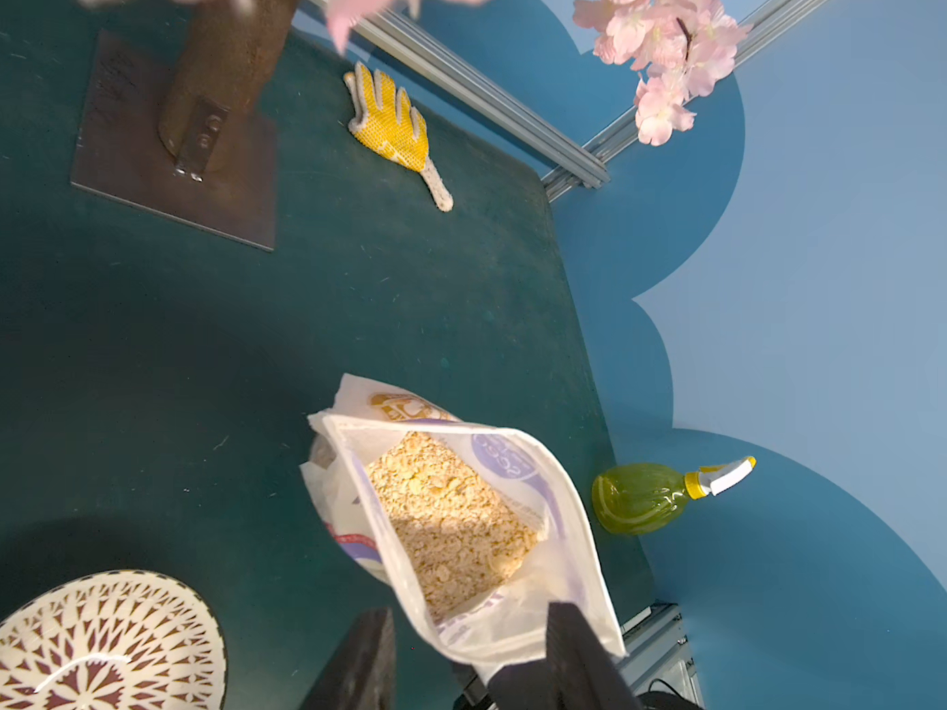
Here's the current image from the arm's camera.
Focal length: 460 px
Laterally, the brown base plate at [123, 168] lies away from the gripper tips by 256 millimeters left.
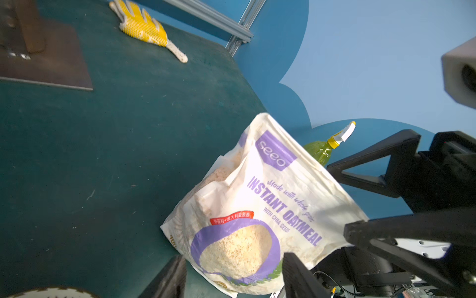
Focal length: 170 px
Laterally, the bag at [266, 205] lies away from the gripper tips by 27 millimeters right.
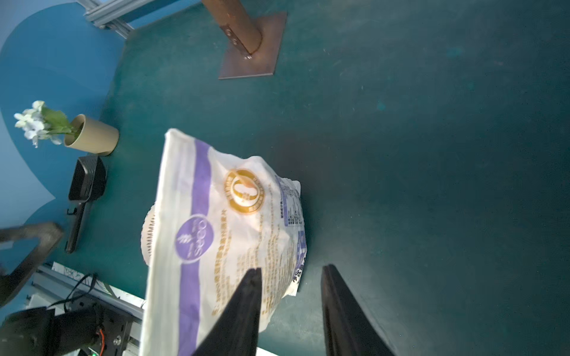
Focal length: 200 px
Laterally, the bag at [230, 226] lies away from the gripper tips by 45 millimeters left.
